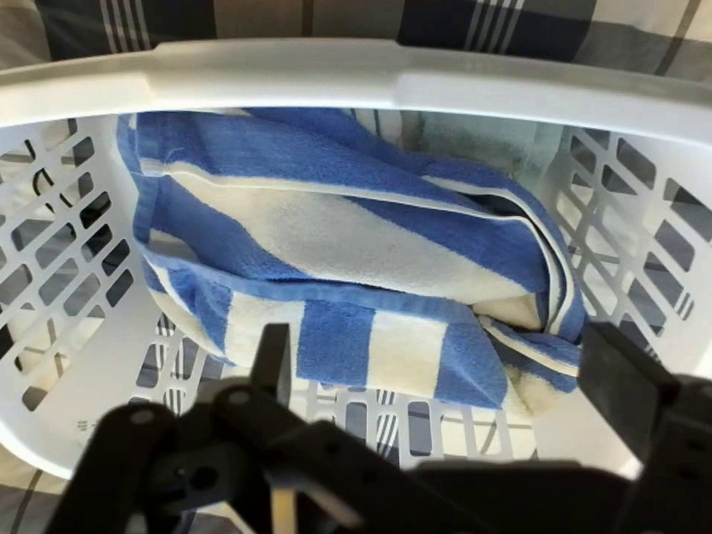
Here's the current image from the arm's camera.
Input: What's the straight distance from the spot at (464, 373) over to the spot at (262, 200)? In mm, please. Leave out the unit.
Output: 235
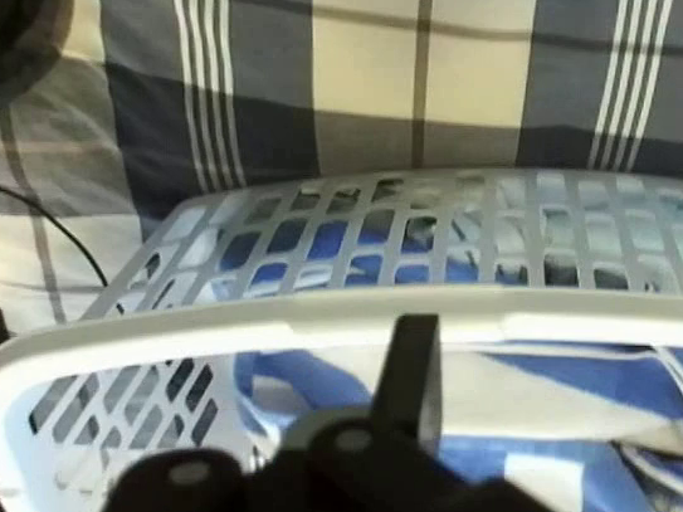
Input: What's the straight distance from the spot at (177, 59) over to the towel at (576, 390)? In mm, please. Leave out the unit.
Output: 388
